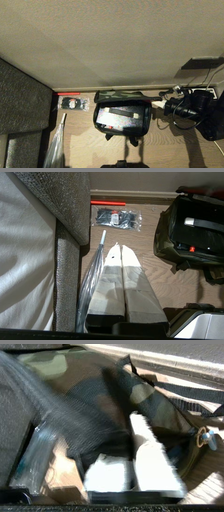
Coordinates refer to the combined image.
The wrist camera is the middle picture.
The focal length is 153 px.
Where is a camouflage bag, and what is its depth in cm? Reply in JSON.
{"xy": [167, 244], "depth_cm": 53.6}
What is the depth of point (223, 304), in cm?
62.0
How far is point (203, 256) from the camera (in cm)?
51.4
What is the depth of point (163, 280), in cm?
64.4
